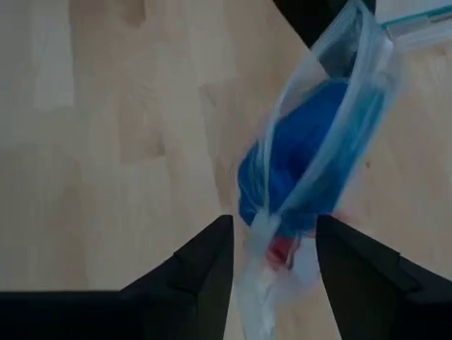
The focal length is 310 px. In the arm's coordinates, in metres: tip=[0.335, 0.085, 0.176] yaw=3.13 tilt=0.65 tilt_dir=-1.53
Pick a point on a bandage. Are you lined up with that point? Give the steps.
Bandage: at (305, 144)
Spot straight below the gripper: (273, 232)
Error right in the picture ~ 0.013 m
Error up in the picture ~ 0.031 m
Picture right, in the arm's axes = (cos(yaw), sin(yaw)) = (cos(3.13), sin(3.13)) = (-1.000, 0.012)
Picture up, in the arm's axes = (-sin(yaw), cos(yaw)) = (-0.012, -1.000)
Move = error right * picture right + error up * picture up = 0.013 * (-1.000, 0.012) + 0.031 * (-0.012, -1.000) = (-0.013, -0.031) m
Target = tip + move = (0.335, 0.085) + (-0.013, -0.031) = (0.322, 0.054) m
Distance to move = sqrt((-0.013)**2 + (-0.031)**2) = 0.034 m
Lined up (within 0.02 m)? 0.034 >= 0.02, so no
